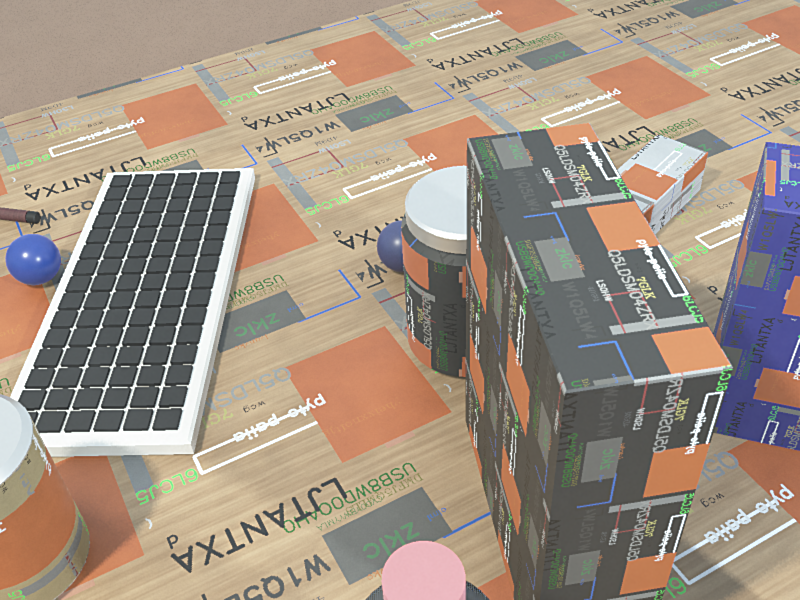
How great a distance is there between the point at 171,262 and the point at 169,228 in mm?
40

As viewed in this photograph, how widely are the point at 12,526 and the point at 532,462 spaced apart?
0.862 ft

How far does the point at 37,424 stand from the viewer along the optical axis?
0.571m

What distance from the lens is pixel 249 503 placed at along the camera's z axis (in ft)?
1.769

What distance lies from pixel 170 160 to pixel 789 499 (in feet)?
1.912

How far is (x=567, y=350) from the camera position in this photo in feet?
1.067

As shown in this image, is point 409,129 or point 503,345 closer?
point 503,345

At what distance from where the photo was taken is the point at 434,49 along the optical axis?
3.110 ft

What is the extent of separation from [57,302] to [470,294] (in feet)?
1.117

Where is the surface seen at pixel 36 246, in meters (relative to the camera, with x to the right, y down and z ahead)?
(-0.275, -0.041, 0.673)

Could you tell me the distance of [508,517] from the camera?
46.4cm

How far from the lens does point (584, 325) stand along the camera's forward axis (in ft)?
1.096

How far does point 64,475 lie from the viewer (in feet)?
1.841

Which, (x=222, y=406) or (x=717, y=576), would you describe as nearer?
(x=717, y=576)

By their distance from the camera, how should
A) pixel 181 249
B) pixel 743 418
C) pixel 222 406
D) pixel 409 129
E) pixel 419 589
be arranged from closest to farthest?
pixel 419 589 → pixel 743 418 → pixel 222 406 → pixel 181 249 → pixel 409 129

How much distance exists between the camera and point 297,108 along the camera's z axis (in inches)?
34.37

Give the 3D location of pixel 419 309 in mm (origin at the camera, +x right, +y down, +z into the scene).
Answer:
(13, 6, 575)
